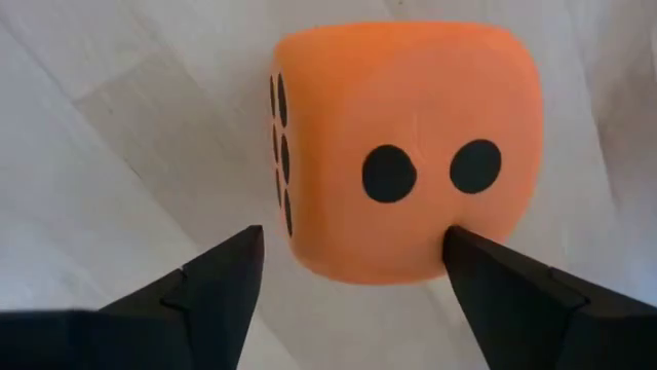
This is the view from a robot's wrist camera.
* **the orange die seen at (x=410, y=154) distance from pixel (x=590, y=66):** 0.162 metres
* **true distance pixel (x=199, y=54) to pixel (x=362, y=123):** 0.086 metres
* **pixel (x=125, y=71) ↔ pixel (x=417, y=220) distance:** 0.124 metres
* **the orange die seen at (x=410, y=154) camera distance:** 0.093 metres
